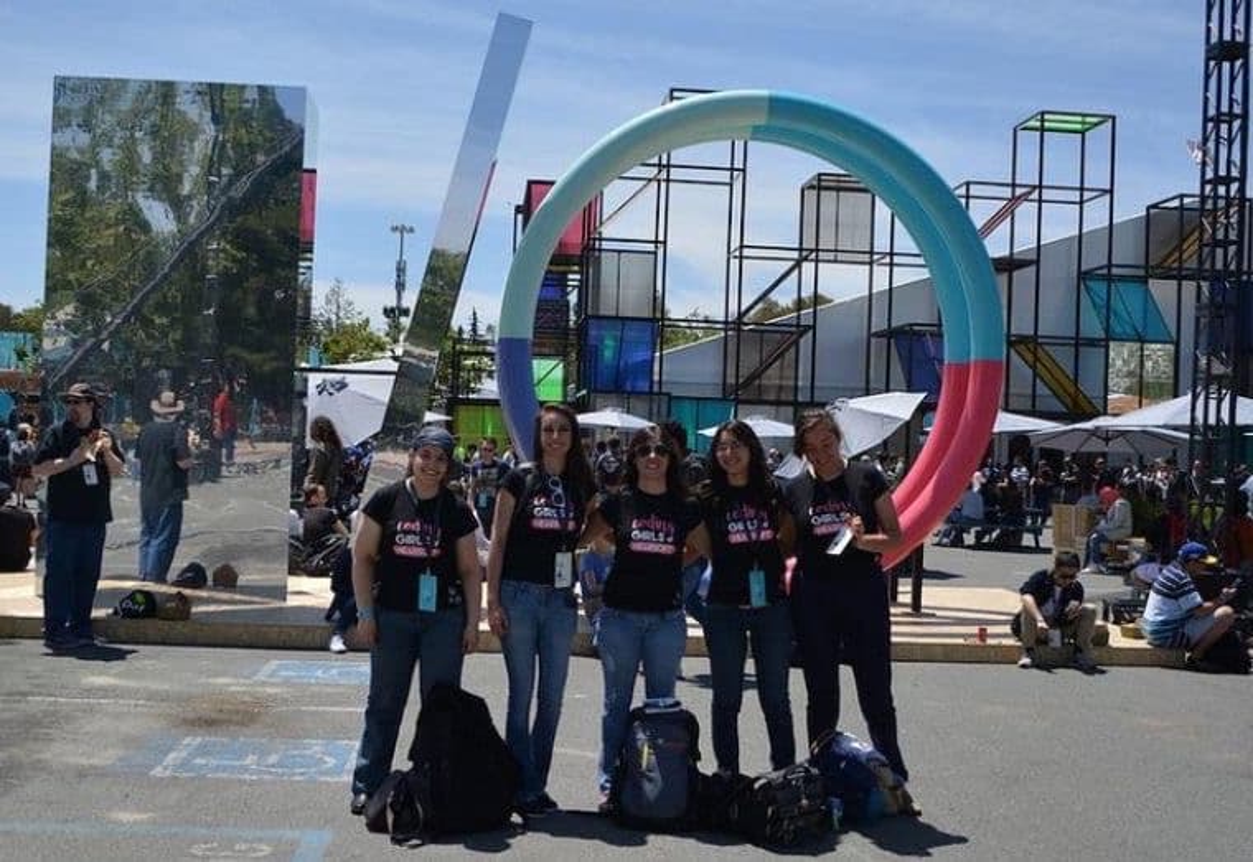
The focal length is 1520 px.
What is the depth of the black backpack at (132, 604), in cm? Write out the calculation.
Opposite edges: (114, 608), (157, 608)
True size ≈ 30.9 cm
Apparent size = 157 − 114 = 43 px
Distance = focal length × true size / apparent size = 1520 × 30.9 / 43 = 1092.3 cm
